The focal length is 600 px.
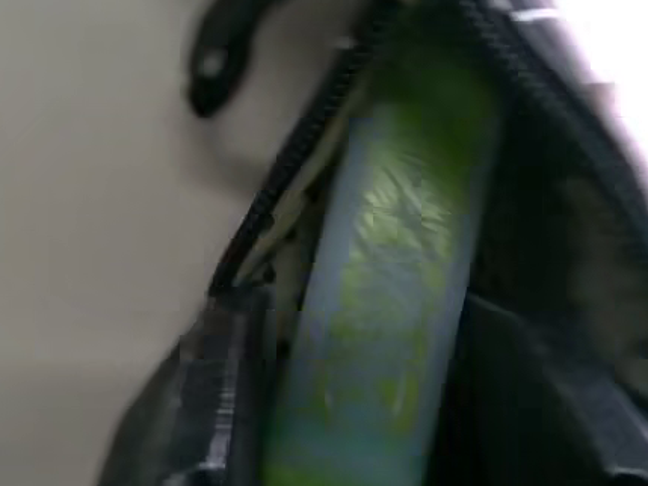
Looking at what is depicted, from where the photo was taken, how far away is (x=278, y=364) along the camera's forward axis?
86 mm

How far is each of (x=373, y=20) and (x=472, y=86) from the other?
0.058ft

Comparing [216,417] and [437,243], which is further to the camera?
[437,243]

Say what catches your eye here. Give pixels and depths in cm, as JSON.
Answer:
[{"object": "highlighter", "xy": [378, 331], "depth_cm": 8.5}]

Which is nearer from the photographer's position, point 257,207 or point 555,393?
point 555,393

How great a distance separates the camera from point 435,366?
0.280 ft

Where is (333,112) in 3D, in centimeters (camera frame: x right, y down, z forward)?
(0.1, -1.9, 8.8)

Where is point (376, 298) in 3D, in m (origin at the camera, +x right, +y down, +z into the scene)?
(0.008, 0.008, 0.086)

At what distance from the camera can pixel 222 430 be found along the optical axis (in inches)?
2.44

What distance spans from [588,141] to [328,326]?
0.05 m

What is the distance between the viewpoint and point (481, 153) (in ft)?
0.30

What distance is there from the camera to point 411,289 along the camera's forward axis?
0.283 ft

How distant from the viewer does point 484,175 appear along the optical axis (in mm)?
91

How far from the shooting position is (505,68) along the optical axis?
0.09 metres

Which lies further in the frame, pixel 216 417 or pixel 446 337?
pixel 446 337

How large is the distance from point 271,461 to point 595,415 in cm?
4.3

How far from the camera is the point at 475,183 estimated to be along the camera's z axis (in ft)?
0.30

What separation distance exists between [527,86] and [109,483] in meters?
0.07
